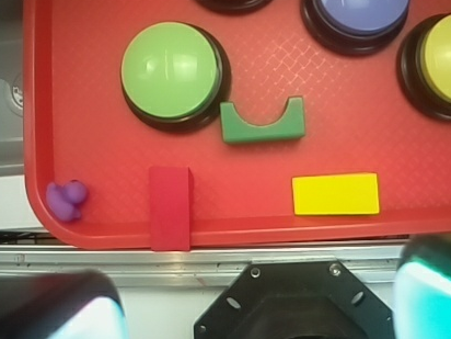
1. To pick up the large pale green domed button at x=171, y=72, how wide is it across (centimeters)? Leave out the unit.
7.4
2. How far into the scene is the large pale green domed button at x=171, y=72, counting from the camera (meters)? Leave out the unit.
0.254
